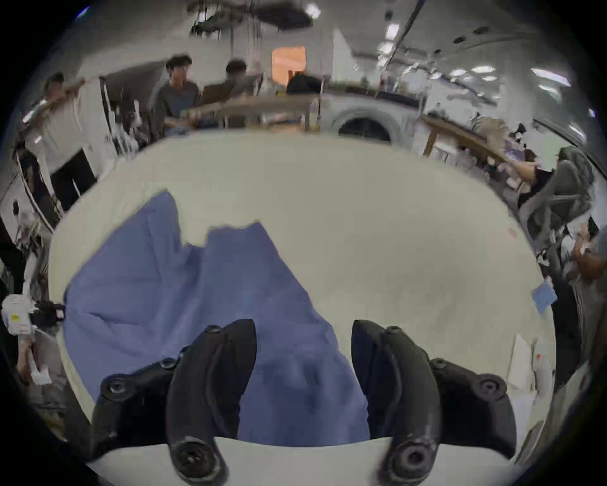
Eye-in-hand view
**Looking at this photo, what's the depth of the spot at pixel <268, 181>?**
15.2 in

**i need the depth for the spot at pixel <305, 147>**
22.8 in

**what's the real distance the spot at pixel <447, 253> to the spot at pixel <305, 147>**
21.4 in

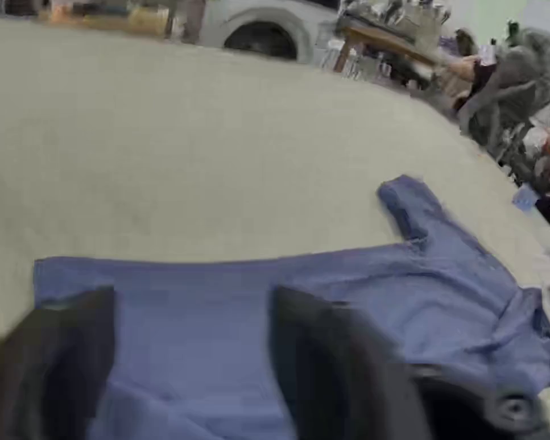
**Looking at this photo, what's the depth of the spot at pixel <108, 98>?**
18.7 in

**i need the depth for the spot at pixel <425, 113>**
45.0 in

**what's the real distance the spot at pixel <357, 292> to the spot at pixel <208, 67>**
25.8 in

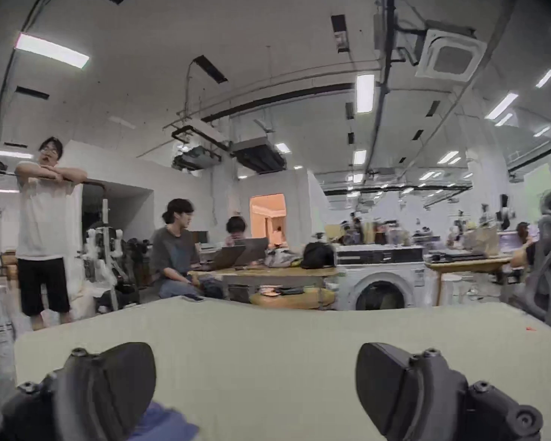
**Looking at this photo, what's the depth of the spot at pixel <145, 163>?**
178.1 in

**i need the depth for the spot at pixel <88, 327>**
23.2 in

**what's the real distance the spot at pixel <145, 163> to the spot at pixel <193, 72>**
104.6 in

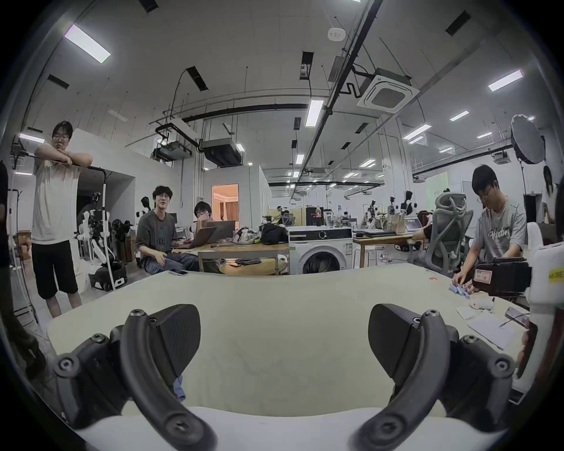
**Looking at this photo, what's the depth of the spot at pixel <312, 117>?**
139.3 in

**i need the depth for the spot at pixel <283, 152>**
333.5 in

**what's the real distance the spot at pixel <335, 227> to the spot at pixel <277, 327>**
44.5 in

